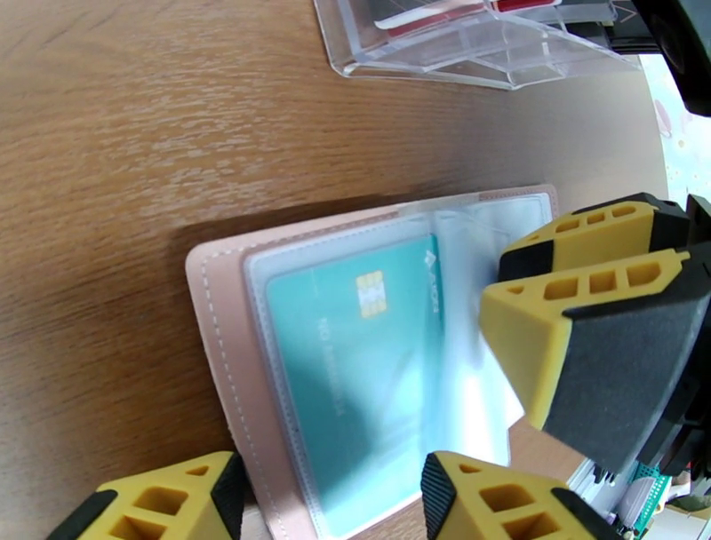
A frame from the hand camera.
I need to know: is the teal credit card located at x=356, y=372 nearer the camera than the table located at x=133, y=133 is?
no
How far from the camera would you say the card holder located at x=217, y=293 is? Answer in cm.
8.0cm from the camera.
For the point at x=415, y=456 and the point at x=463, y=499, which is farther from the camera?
The farther one is the point at x=415, y=456.
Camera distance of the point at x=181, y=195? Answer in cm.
The camera is 7.7cm from the point at x=181, y=195.
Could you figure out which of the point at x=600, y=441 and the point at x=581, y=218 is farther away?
The point at x=581, y=218 is more distant.
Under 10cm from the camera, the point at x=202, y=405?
yes
